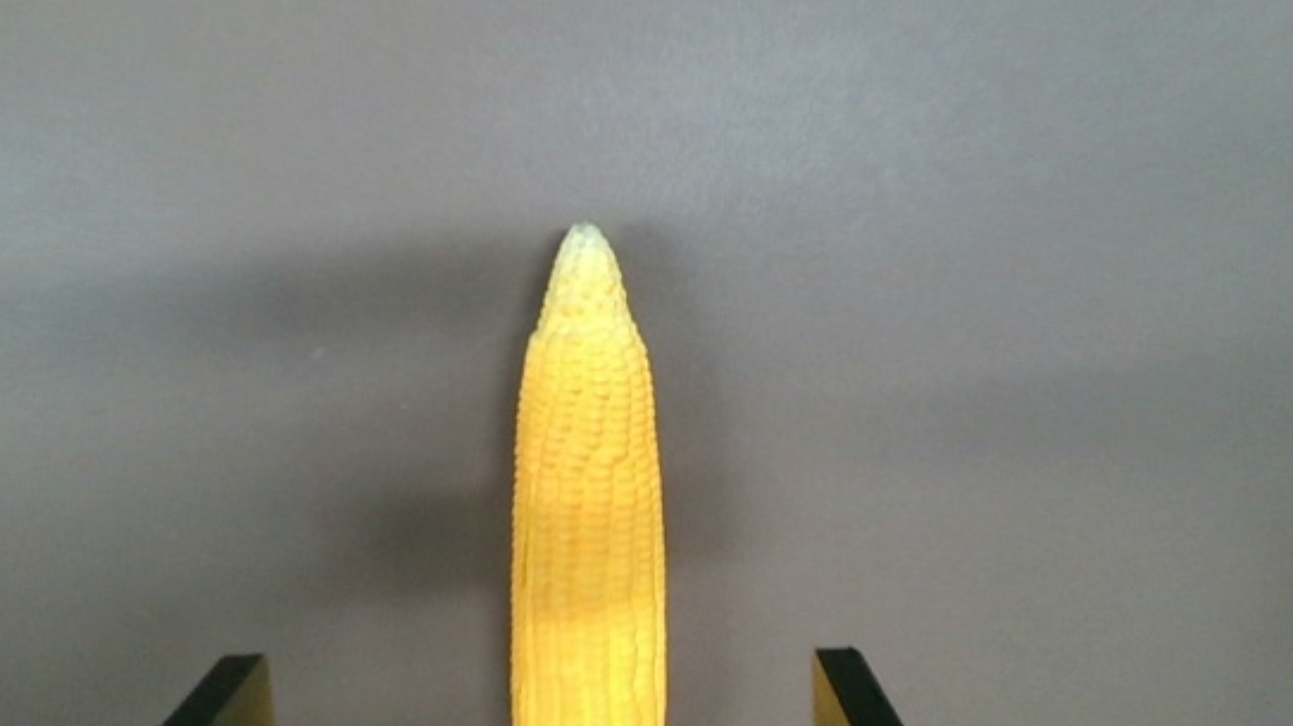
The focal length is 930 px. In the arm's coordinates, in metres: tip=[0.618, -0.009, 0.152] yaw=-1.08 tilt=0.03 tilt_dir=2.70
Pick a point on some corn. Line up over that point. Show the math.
Corn: at (586, 572)
Going straight down, the gripper lands at: (571, 501)
Gap right in the picture ≈ 0.004 m
Gap up in the picture ≈ -0.020 m
Picture right, in the arm's axes = (cos(yaw), sin(yaw)) = (cos(-1.08), sin(-1.08)) = (0.471, -0.882)
Picture up, in the arm's axes = (-sin(yaw), cos(yaw)) = (0.882, 0.471)
Move = gap right × picture right + gap up × picture up = 0.004 × (0.471, -0.882) + (-0.020) × (0.882, 0.471) = (-0.016, -0.013) m
Goal = tip + move = (0.618, -0.009) + (-0.016, -0.013) = (0.602, -0.022) m
Distance to move = √((-0.016)² + (-0.013)²) = 0.021 m
Lined up to begin with (within 0.02 m)? 0.021 ≥ 0.02, so no
